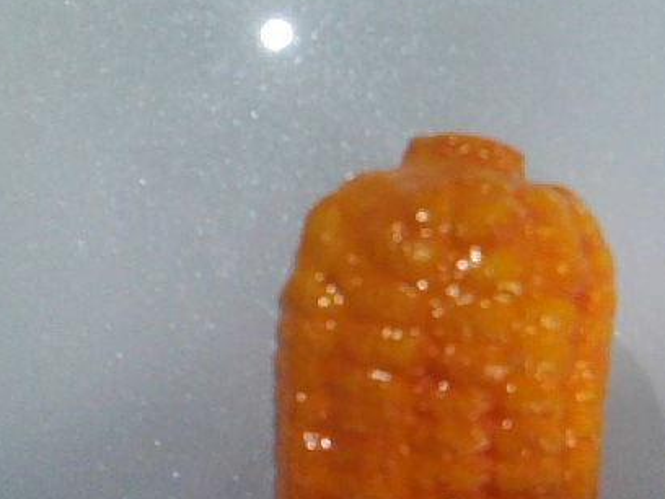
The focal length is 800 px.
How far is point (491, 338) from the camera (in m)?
0.089
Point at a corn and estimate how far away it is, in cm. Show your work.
Pixel: (449, 299)
Edges: (277, 447), (600, 453)
Apparent size = √((600 − 277)² + (453 − 447)²) = 323 px
Physical size ≈ 3.9 cm
Distance from the camera = focal length × physical size / apparent size = 800 × 3.9 / 323 = 9.7 cm
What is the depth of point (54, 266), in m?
0.143
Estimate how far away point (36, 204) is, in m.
0.144
